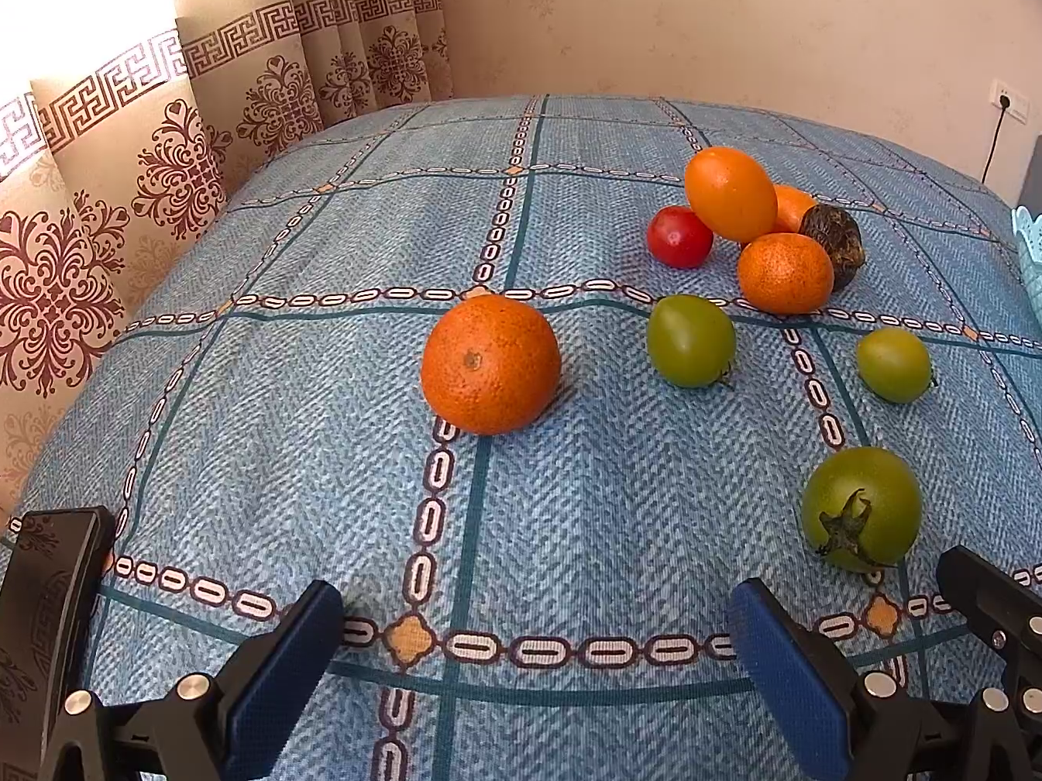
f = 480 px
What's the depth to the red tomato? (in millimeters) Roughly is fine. Approximately 181 mm.
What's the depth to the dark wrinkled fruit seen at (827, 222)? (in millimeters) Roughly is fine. Approximately 161 mm.
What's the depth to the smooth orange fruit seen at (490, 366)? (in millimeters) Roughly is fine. Approximately 120 mm.
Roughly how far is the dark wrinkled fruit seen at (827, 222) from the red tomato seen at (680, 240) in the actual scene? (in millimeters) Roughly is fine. Approximately 70 mm.
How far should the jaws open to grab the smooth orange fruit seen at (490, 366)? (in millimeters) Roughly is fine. Approximately 37 mm.
